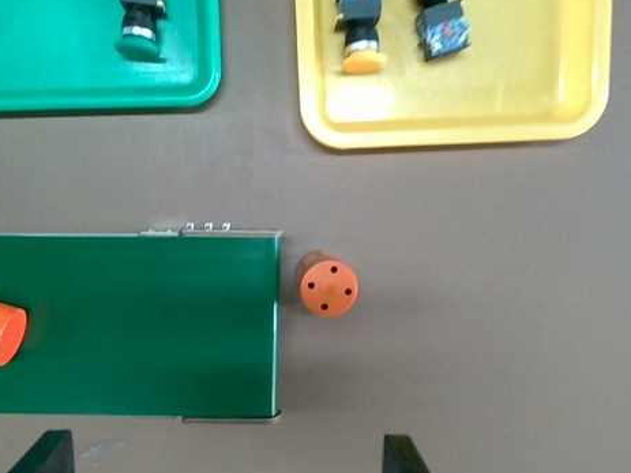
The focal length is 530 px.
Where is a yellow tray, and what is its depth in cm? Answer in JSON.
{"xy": [529, 79], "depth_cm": 47.3}
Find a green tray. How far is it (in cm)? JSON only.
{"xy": [21, 11], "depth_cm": 46.3}
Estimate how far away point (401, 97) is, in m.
0.474
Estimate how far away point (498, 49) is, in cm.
47.0
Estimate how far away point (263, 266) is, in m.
0.423
